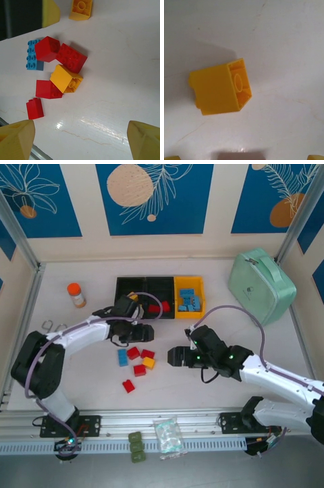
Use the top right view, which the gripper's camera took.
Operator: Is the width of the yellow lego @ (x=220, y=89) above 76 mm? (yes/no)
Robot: No.
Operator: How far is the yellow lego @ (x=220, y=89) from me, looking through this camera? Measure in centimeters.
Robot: Estimated at 11.5 cm.
